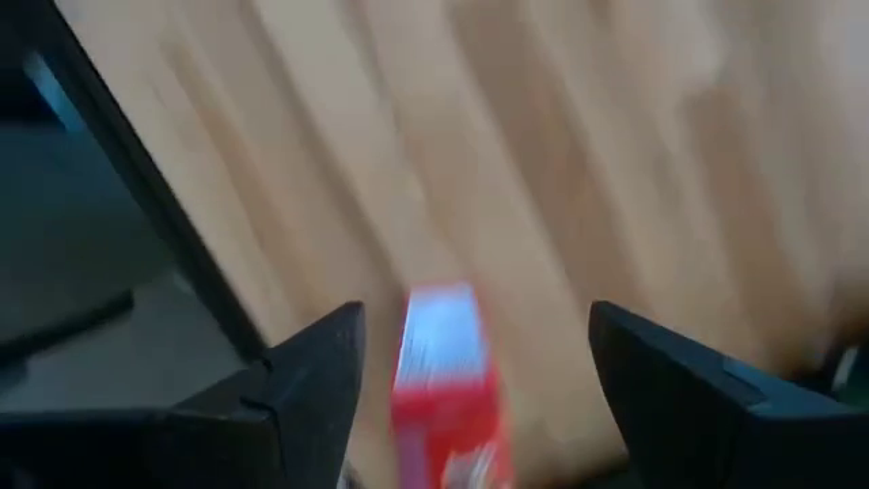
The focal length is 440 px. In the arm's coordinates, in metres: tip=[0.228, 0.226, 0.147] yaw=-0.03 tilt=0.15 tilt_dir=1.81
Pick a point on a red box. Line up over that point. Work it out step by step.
Red box: pixel (451, 440)
Where the gripper would land: (470, 220)
Error right in the image ~ -0.009 m
Error up in the image ~ -0.060 m
Image right, in the arm's axes = (cos(yaw), sin(yaw)) = (cos(-0.03), sin(-0.03)) = (1.000, -0.030)
Image up, in the arm's axes = (-sin(yaw), cos(yaw)) = (0.030, 1.000)
Move = error right * image right + error up * image up = -0.009 * (1.000, -0.030) + (-0.060) * (0.030, 1.000) = (-0.011, -0.060) m
Goal = tip + move = (0.228, 0.226) + (-0.011, -0.060) = (0.217, 0.166) m
Length of the move = sqrt((-0.011)**2 + (-0.060)**2) = 0.061 m
Lined up already (within 0.02 m)? 0.061 >= 0.02, so no
